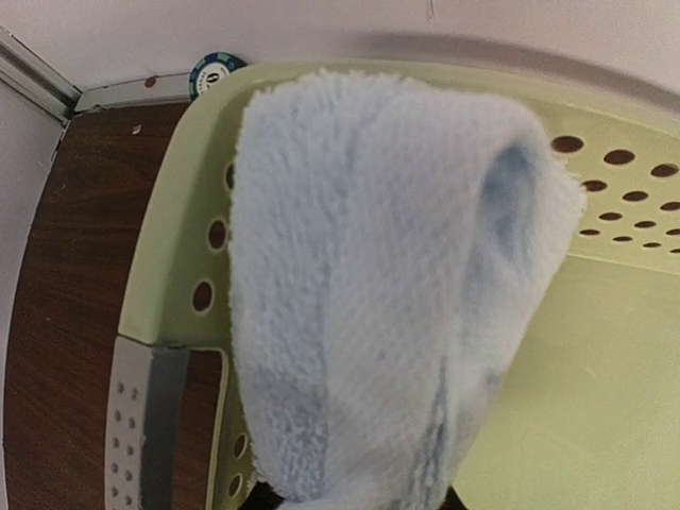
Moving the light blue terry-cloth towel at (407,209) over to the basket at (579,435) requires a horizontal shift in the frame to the right.
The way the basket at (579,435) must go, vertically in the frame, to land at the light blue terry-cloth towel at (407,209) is up.
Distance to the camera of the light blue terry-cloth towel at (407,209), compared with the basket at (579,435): closer.
